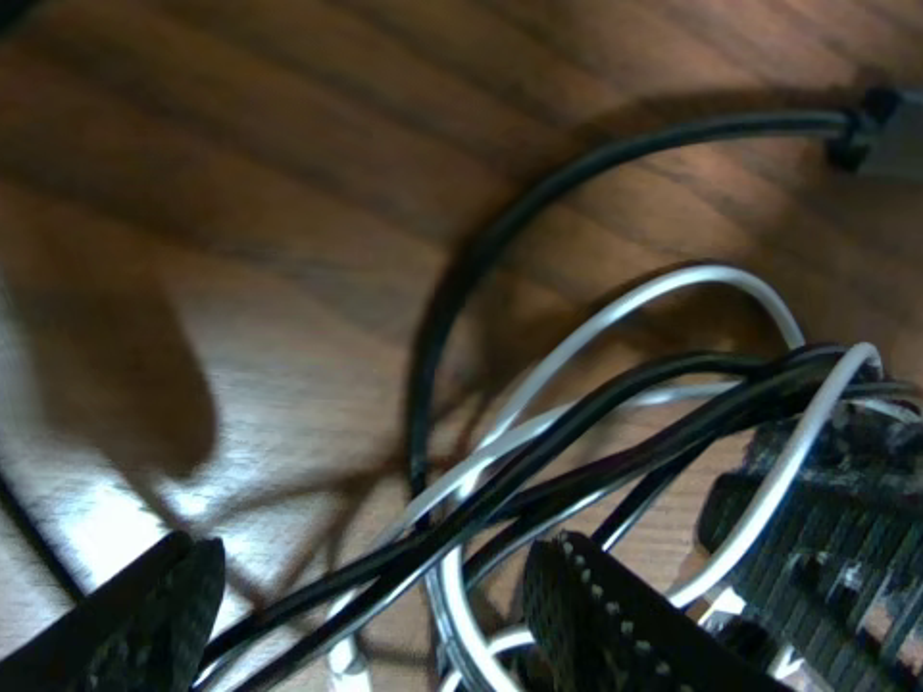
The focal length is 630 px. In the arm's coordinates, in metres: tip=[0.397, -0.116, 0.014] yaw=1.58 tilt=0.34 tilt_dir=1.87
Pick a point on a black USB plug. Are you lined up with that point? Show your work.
Black USB plug: at (918, 141)
Spot straight below the gripper: (331, 485)
Error right in the image: about 0.122 m
Error up in the image: about 0.061 m
Image right, in the arm's axes = (cos(yaw), sin(yaw)) = (cos(1.58), sin(1.58)) = (-0.009, 1.000)
Image up, in the arm's axes = (-sin(yaw), cos(yaw)) = (-1.000, -0.009)
Move = error right * image right + error up * image up = 0.122 * (-0.009, 1.000) + 0.061 * (-1.000, -0.009) = (-0.062, 0.121) m
New position = tip + move = (0.397, -0.116) + (-0.062, 0.121) = (0.335, 0.005) m
Length of the move = sqrt((-0.062)^2 + 0.121^2) = 0.136 m
Lined up (within 0.02 m)? 0.136 >= 0.02, so no
